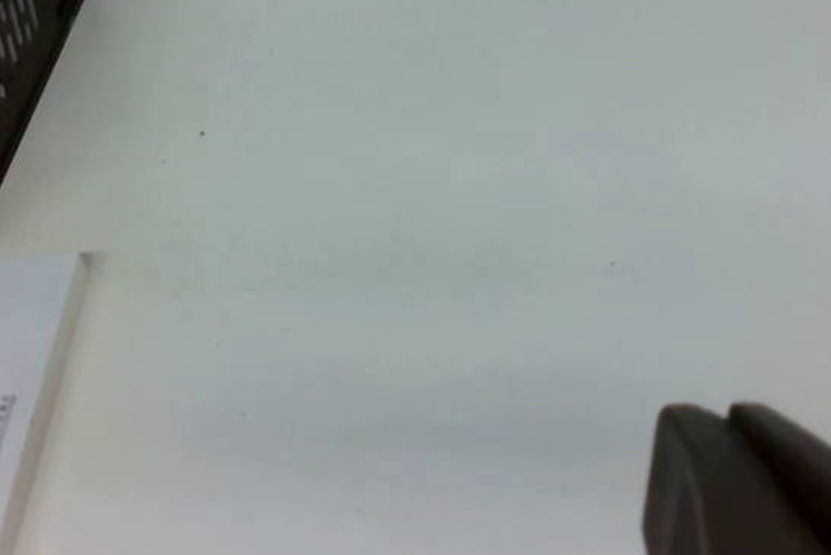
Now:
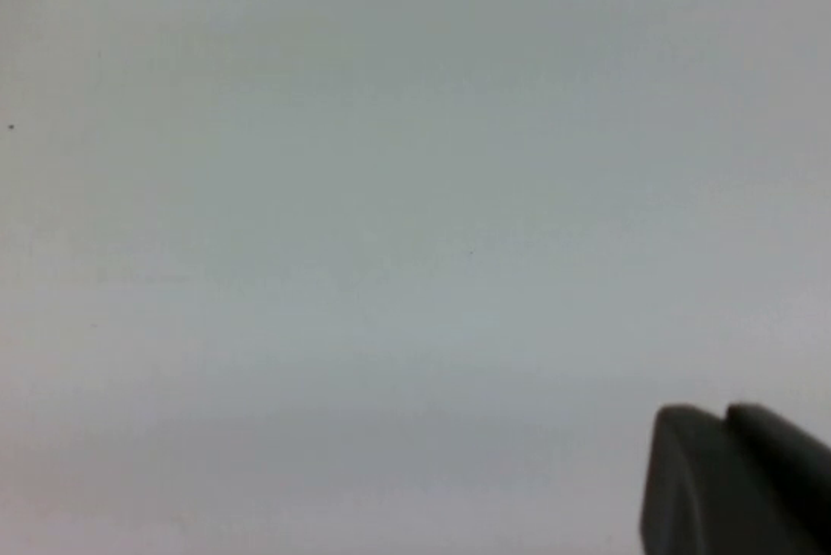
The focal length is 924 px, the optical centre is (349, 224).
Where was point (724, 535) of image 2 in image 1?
on the gripper
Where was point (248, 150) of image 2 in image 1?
[404, 155]
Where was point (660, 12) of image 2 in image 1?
out of view
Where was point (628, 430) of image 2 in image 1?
hidden
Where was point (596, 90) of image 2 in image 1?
[740, 84]
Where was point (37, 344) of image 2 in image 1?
[237, 346]
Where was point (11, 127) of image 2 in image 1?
[200, 131]
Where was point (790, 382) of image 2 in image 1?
out of view
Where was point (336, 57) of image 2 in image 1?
[485, 49]
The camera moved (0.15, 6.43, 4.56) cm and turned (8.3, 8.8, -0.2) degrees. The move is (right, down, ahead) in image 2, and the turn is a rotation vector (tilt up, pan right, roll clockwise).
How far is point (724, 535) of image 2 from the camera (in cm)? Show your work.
In image 1: it moves with the camera, so can't triangulate
Depth by eye ~ 8.3 cm
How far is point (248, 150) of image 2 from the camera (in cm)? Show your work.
In image 1: (404, 155)
Lens distortion: small
Corrected for the turn = (404, 155) rotated by (-8.3, -8.8, 0.2) degrees = (262, 289)
Shift in y = 289 - 150 = 139 px
Pixels from centre = 289 - 224 = 65 px
Depth = (focal length * move down - pixels from centre * move ahead) / shift = (924 * 6.43 - 65 * 4.56) / 139 = (5941.32 - 296.4) / 139 = 5644.92 / 139 = 40.6 cm
